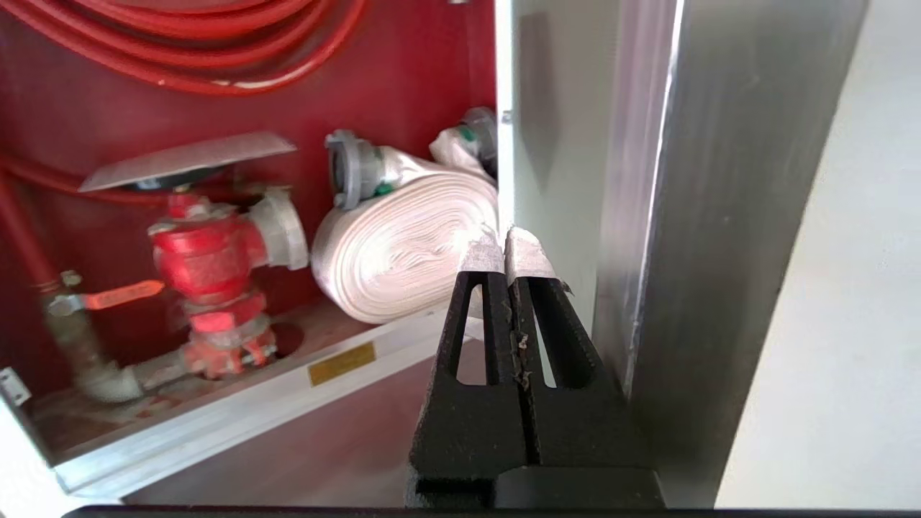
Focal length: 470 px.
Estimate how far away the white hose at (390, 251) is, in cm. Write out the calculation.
Real size ≈ 25.7 cm
Edges: (347, 313), (450, 168)
Size in the image = √((450 - 347)² + (313 - 168)²) = 178 px
Distance = focal length · real size / size in the image = 470 · 25.7 / 178 = 67.9 cm
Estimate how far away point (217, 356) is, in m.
0.598
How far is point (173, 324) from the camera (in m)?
0.655
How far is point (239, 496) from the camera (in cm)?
63.1
